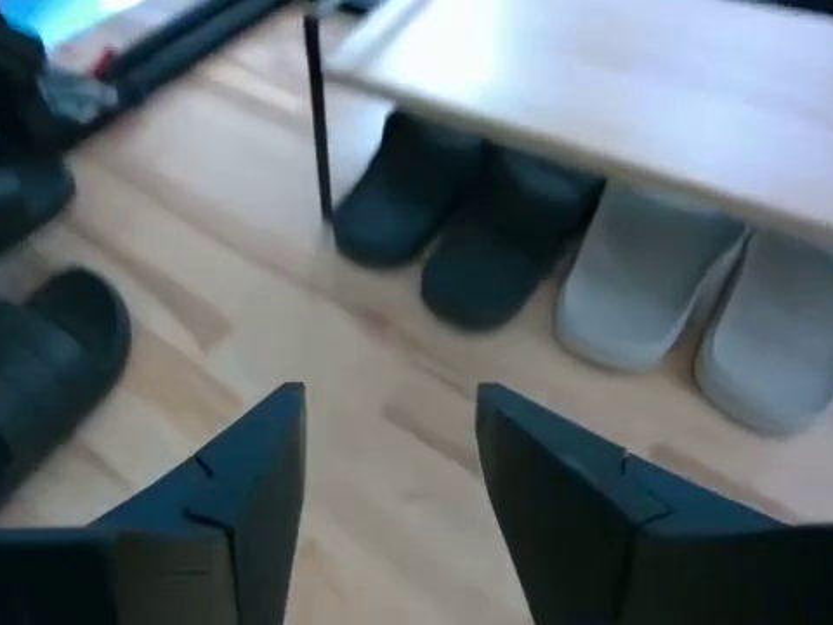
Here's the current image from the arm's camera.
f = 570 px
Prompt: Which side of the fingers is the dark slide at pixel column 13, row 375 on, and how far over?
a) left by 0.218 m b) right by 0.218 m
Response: a) left by 0.218 m

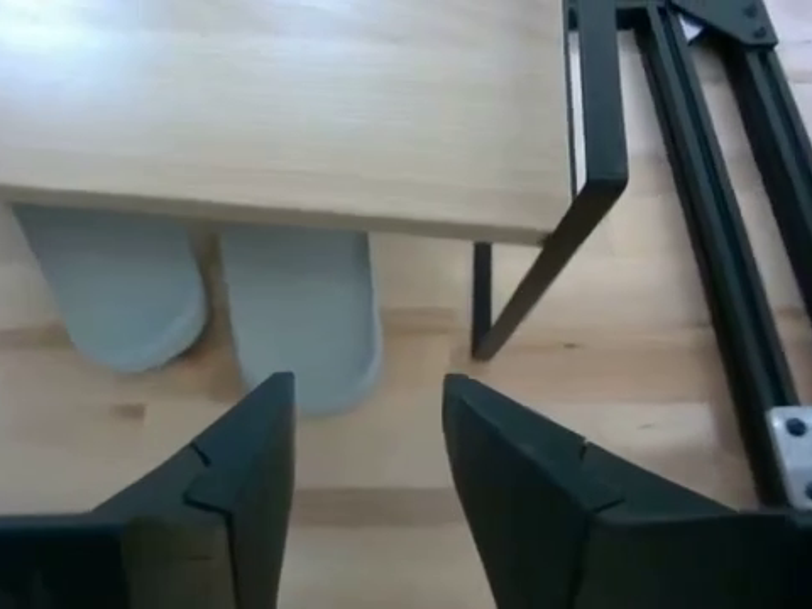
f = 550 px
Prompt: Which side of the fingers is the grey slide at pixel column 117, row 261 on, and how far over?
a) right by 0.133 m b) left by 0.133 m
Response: b) left by 0.133 m

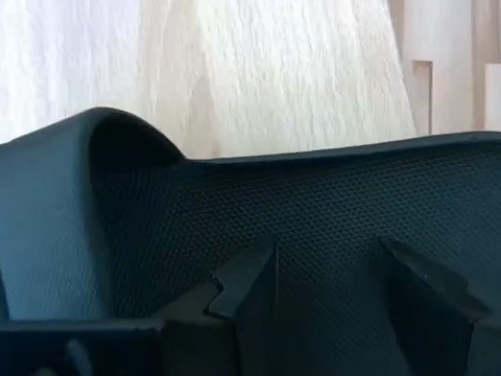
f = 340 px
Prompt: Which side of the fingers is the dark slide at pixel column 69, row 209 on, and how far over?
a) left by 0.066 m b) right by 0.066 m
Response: a) left by 0.066 m

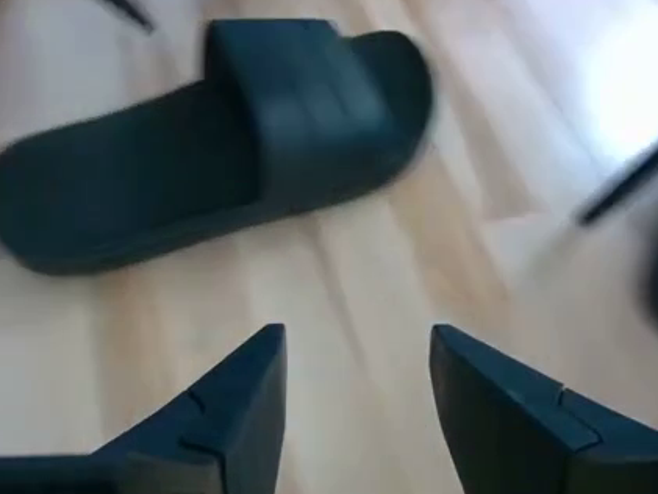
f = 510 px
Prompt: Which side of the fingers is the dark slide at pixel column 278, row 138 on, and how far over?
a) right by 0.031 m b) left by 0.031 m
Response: b) left by 0.031 m

